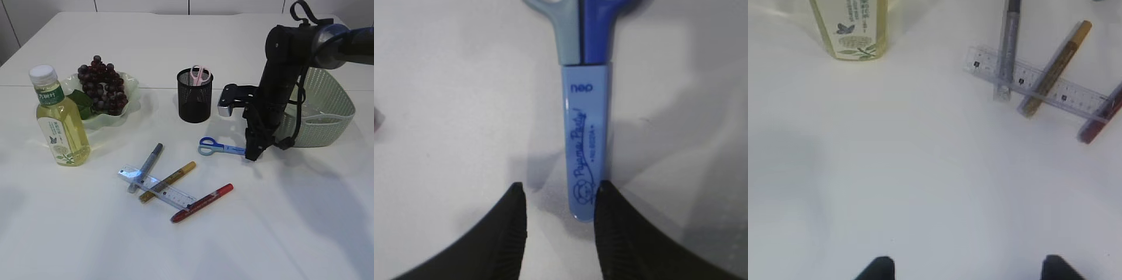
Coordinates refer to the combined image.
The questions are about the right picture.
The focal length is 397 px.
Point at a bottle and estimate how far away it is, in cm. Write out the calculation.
Position in the image: (852, 26)
Opposite edges: (818, 29), (886, 29)
Apparent size = 886 - 818 = 68 px
Actual size ~ 5.8 cm
Distance from the camera = focal length * actual size / apparent size = 397 * 5.8 / 68 = 33.9 cm
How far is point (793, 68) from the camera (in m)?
0.390
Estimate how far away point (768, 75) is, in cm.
38.5
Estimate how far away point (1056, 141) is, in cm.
43.3
